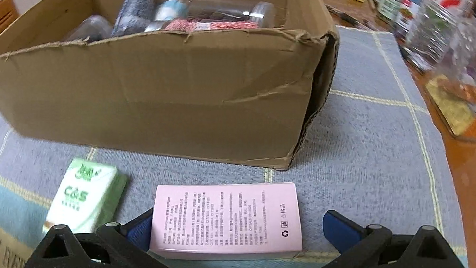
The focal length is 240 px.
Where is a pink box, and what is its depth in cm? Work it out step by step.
Location: (225, 218)
Edge pixels: (224, 184), (226, 255)
Apparent span = sqrt((226 - 224)^2 + (255 - 184)^2) = 71 px
Actual span ≈ 3.5 cm
Depth = focal length * actual span / apparent span = 240 * 3.5 / 71 = 11.8 cm
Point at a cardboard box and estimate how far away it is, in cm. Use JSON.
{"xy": [155, 93], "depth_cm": 11.3}
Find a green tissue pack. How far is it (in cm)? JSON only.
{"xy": [84, 195], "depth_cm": 13.4}
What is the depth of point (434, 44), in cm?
23.8
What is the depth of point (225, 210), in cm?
11.6
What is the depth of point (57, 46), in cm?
8.5
